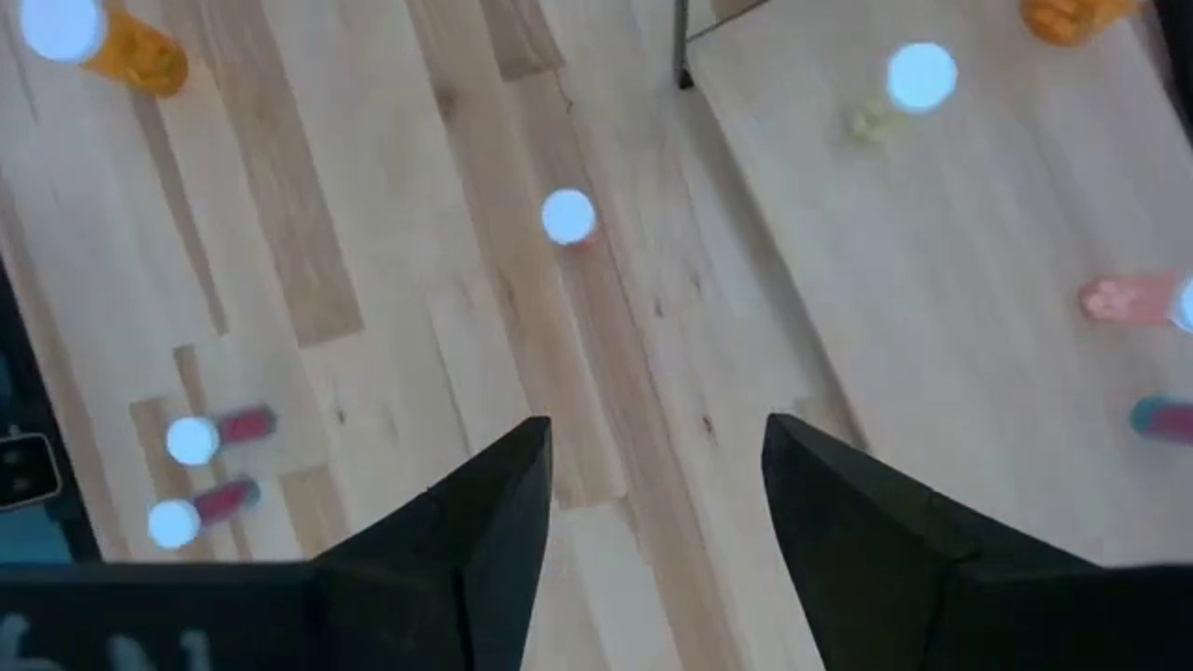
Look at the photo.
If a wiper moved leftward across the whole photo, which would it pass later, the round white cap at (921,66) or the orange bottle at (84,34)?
the orange bottle
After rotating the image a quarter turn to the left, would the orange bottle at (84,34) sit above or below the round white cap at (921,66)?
below
